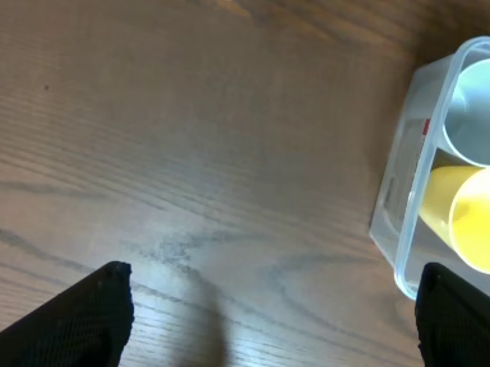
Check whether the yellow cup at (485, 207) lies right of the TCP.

Yes

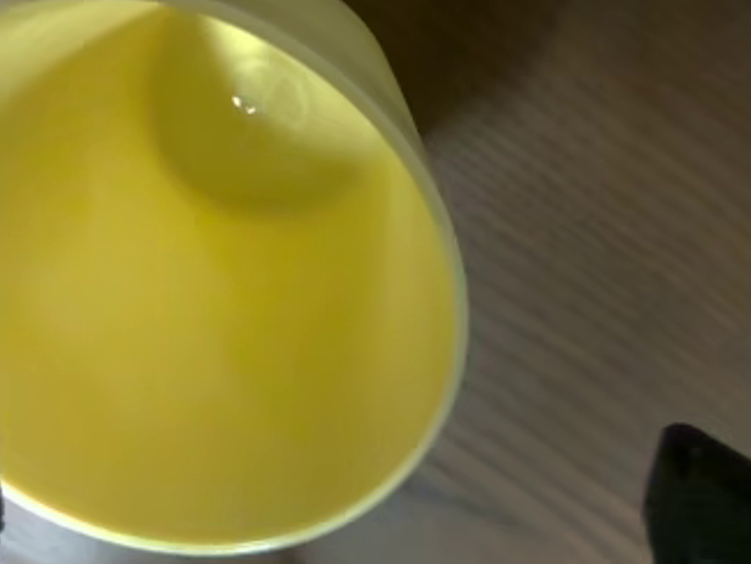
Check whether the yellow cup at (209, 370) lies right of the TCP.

No

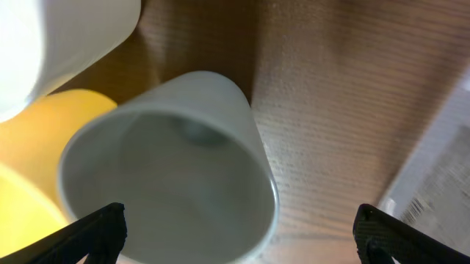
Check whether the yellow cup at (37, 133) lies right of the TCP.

No

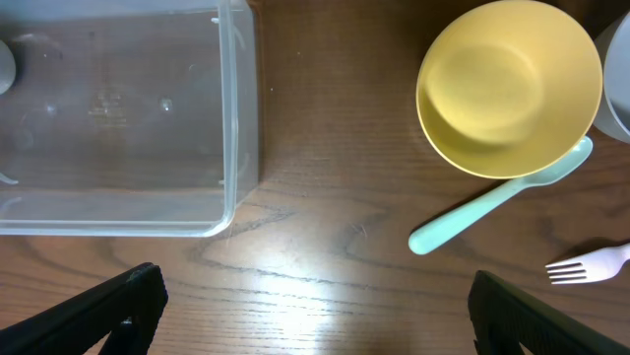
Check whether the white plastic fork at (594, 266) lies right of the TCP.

Yes

